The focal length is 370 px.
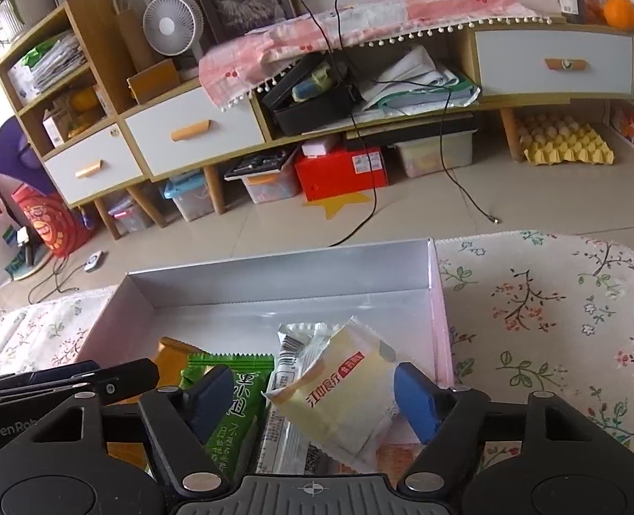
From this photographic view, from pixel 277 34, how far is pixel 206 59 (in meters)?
0.195

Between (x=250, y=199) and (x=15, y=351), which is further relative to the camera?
(x=250, y=199)

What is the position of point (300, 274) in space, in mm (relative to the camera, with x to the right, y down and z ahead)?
(-12, 12, 272)

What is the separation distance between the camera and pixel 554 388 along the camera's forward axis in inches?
6.96

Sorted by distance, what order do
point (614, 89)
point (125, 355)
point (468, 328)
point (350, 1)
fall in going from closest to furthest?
point (468, 328)
point (125, 355)
point (614, 89)
point (350, 1)

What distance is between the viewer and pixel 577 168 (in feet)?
2.753

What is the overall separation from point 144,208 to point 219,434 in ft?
3.668

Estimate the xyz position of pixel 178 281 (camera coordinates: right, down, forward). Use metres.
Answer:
(-0.112, 0.019, 0.293)

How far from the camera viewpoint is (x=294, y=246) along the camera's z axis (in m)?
0.909

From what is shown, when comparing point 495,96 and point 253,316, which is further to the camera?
point 495,96

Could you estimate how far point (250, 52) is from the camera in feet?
2.651

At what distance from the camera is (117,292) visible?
283mm

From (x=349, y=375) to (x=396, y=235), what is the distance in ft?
2.209

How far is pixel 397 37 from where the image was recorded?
2.428ft

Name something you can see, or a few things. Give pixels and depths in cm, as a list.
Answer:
- floral cloth (568,314): 20.9 cm
- red label (350,364): 19.4 cm

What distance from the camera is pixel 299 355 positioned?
0.701 ft

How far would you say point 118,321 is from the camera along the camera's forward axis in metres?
0.278

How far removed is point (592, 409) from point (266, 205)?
100.8cm
